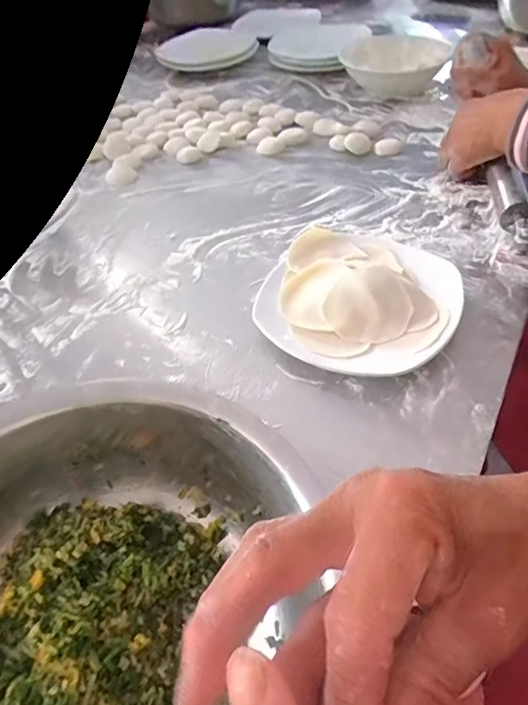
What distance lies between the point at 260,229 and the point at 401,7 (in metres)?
1.044

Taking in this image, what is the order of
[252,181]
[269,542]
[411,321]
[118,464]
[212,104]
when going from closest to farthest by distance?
[269,542] < [118,464] < [411,321] < [252,181] < [212,104]

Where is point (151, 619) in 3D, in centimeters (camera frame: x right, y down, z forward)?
(-6.6, 15.7, 29.3)

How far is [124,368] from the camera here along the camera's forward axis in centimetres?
45.3

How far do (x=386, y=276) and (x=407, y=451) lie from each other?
0.165 metres

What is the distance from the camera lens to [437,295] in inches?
18.12

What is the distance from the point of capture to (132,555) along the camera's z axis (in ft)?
1.000

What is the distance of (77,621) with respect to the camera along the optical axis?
10.78 inches

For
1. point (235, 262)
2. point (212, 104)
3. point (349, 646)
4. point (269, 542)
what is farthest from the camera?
point (212, 104)

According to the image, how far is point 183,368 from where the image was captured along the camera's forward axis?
0.449 m

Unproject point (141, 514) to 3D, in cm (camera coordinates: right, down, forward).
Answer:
(-8.4, 11.1, 34.1)

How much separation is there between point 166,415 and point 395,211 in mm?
399

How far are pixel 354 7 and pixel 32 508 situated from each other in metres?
1.572

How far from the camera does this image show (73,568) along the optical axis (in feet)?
0.983

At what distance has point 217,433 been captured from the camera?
1.027 feet

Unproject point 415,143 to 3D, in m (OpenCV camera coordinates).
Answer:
(0.214, -0.295, 0.700)

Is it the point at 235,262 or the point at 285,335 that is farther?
the point at 235,262

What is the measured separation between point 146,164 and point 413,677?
71.5cm

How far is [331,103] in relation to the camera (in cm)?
81.6

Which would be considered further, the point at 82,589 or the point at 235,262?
the point at 235,262

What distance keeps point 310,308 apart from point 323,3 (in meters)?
1.365

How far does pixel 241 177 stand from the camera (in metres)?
0.676

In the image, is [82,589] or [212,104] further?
[212,104]
